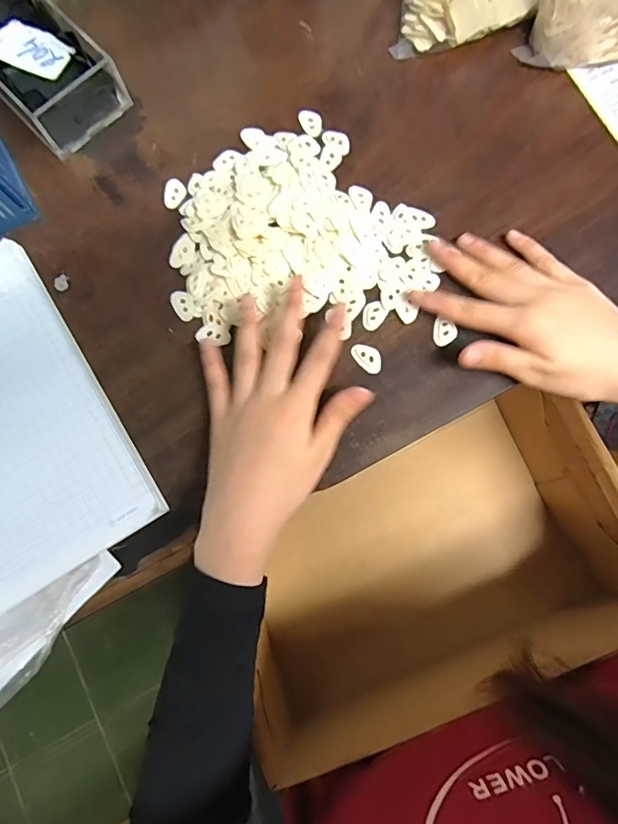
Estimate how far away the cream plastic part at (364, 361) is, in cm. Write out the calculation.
Edges: (353, 345), (380, 371)
Real span ≈ 2.8 cm
Apparent span = √((380 − 353)² + (371 − 345)²) = 37 px
Focal length ≈ 490 px
Depth = focal length × real span ÷ apparent span = 490 × 2.8 ÷ 37 = 37.1 cm
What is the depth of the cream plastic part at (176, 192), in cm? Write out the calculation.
Edges: (174, 178), (174, 210)
Real span ≈ 2.6 cm
Apparent span = 210 − 178 = 32 px
Depth = focal length × real span ÷ apparent span = 490 × 2.6 ÷ 32 = 39.8 cm
